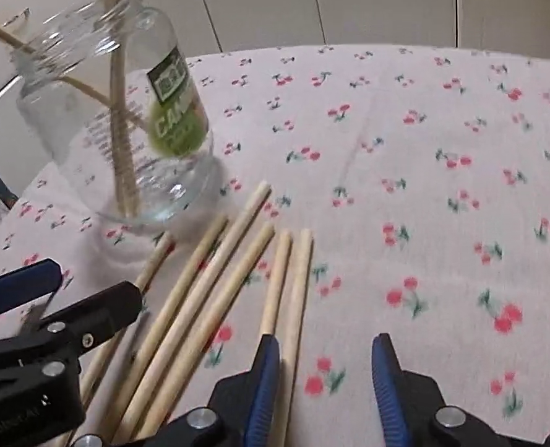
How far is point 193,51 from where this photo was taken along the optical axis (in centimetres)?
124.4

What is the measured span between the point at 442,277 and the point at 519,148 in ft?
0.303

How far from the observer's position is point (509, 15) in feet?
2.272

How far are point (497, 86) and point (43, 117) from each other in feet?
0.829

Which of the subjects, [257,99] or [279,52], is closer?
[257,99]

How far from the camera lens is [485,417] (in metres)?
0.097

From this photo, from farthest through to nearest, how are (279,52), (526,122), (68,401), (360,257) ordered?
1. (279,52)
2. (526,122)
3. (360,257)
4. (68,401)

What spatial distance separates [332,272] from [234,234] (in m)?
0.051

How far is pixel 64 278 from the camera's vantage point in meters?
0.196

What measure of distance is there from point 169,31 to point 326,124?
0.347 ft

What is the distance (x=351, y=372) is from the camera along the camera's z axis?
0.123 metres

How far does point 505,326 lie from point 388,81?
6.99 inches

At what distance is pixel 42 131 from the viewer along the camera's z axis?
0.147 metres

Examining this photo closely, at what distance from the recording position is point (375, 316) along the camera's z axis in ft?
0.441

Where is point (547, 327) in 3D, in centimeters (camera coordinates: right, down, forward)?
(9.8, 3.7, 10.8)

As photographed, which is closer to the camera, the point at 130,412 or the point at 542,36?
the point at 130,412

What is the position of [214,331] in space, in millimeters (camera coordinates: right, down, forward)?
(-25, 43, 150)

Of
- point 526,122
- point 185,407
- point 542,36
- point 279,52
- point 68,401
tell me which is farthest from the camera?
point 542,36

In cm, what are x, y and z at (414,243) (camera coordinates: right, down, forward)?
(5.7, 0.8, 15.0)

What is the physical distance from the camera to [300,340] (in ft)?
0.451

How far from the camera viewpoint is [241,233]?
0.180 meters

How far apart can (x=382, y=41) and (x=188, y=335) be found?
101.6cm
